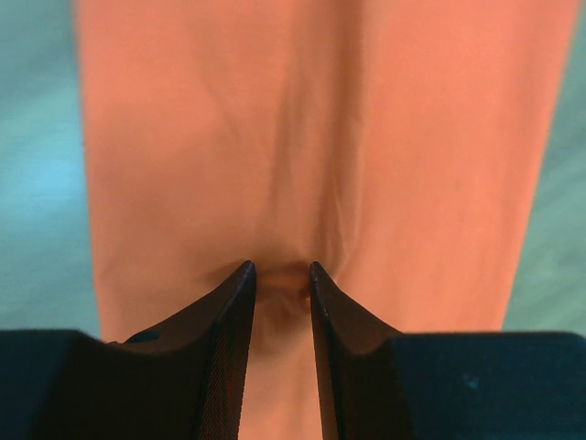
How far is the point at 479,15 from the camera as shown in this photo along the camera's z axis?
0.14 metres

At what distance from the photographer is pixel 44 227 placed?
12.9 cm

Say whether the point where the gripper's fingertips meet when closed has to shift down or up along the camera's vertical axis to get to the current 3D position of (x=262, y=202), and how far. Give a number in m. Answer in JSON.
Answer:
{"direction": "up", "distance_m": 0.028}

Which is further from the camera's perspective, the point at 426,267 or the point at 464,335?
the point at 426,267

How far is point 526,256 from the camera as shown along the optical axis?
193 millimetres

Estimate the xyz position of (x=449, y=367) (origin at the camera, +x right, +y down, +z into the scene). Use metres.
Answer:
(0.014, 0.013, 0.032)

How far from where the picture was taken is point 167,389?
52 mm

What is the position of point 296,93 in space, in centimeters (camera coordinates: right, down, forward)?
(0.0, -5.0, 13.7)

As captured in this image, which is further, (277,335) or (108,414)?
(277,335)

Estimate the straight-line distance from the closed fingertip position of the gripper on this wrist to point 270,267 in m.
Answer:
0.005

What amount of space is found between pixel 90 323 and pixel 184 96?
9.7 centimetres

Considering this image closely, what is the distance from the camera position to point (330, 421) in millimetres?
67

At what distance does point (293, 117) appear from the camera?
0.14m

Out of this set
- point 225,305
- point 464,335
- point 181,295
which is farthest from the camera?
point 181,295

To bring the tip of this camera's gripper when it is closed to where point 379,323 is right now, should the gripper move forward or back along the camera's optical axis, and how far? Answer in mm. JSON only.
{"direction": "back", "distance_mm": 65}

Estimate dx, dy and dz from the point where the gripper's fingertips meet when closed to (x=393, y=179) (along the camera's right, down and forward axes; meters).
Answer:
(0.049, -0.038, 0.006)

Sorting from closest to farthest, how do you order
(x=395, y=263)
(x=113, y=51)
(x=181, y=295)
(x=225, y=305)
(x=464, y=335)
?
(x=464, y=335)
(x=225, y=305)
(x=113, y=51)
(x=181, y=295)
(x=395, y=263)

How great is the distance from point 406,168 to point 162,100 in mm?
101

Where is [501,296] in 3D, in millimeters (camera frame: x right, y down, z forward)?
(114, 40, 197)

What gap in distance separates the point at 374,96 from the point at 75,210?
0.398ft

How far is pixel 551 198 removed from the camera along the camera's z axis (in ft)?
0.60

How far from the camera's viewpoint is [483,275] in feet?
0.62

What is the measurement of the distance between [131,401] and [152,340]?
0.086ft

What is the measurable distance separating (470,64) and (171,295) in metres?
0.15

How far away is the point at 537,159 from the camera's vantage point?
172 mm

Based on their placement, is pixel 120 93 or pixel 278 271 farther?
pixel 278 271

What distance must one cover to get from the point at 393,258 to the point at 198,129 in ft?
0.34
